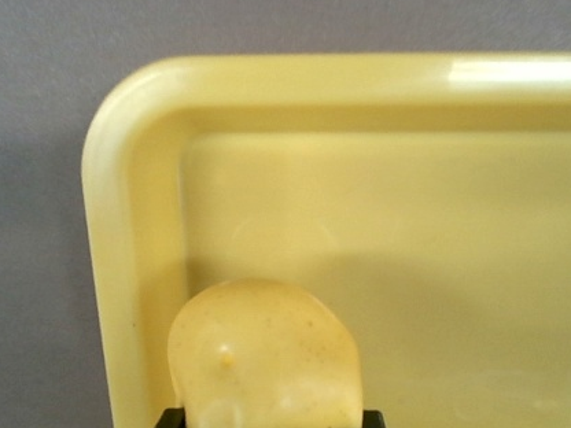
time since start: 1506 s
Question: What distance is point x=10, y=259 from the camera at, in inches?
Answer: Roughly 8.1 inches from the viewpoint.

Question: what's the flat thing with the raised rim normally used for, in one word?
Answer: serving

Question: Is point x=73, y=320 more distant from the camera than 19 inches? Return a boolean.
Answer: False

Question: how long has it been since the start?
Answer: it's been 1506 seconds since the start.

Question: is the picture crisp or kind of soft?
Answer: kind of soft and a bit blurry

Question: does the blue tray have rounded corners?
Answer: the tray's visible corner is rounded, but it's yellow rather than blue.

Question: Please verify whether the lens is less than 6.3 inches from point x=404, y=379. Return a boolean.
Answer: False

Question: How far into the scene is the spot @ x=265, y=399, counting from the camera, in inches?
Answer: Estimated at 5.1 inches.

